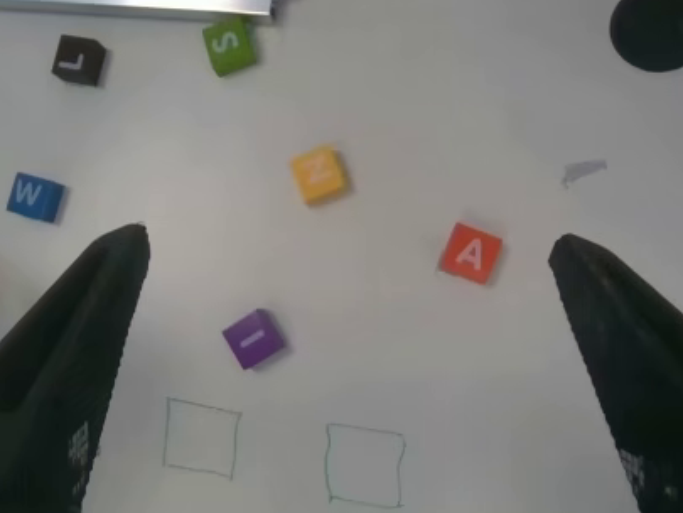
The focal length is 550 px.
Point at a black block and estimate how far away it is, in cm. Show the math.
Pixel: (75, 59)
Edge pixels: (56, 55), (103, 67)
Apparent size = √((103 - 56)² + (67 - 55)²) = 49 px
Real size ≈ 3.4 cm
Depth = focal length × real size / apparent size = 550 × 3.4 / 49 = 38.2 cm
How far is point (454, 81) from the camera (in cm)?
36.3
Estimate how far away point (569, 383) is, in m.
0.337
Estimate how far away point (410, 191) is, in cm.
36.2
